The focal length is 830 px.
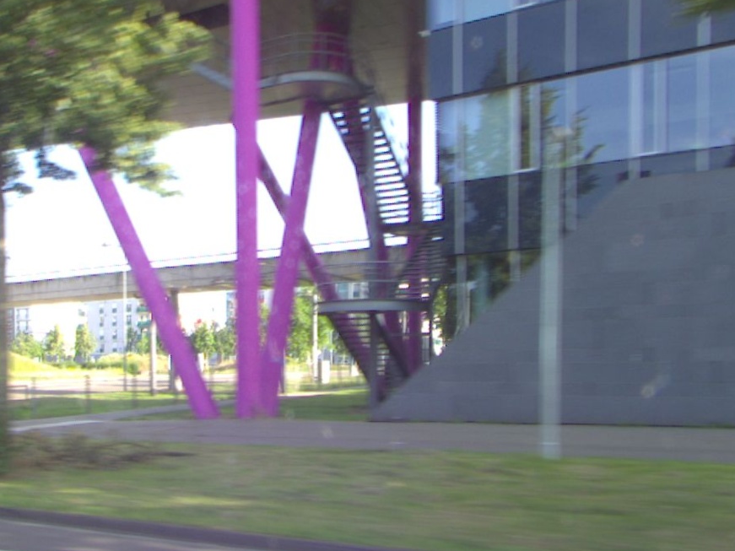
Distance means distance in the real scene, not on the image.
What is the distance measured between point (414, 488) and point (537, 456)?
2.96 meters

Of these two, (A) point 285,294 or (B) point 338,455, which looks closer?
(B) point 338,455

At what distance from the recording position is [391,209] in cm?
3021

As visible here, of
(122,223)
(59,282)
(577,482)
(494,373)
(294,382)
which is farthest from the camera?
(59,282)

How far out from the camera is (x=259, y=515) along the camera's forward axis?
8.44 metres

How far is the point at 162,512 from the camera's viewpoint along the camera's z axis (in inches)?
332

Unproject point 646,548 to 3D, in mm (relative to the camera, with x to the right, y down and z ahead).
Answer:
(2287, 2203, 7270)

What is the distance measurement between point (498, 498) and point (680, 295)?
9.84 metres

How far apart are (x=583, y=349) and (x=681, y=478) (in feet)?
24.5

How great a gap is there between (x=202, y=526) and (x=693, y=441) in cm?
1082

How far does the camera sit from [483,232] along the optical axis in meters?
22.3

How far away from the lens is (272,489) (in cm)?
1007

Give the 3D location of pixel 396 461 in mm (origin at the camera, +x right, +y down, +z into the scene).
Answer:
(431, 2749, 12902)

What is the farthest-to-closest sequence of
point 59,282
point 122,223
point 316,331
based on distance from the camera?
point 316,331 > point 59,282 > point 122,223

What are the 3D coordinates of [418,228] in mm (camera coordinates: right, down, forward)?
(1689, -1585, 30910)

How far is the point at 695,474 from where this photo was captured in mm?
11632

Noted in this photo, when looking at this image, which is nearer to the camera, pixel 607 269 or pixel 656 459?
pixel 656 459

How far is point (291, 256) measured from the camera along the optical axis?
24.5 meters

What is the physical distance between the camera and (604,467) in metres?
12.4

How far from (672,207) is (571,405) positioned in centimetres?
429

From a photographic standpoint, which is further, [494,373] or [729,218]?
[494,373]

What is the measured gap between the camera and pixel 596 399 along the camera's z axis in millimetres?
18615

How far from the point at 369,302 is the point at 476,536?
16120 mm
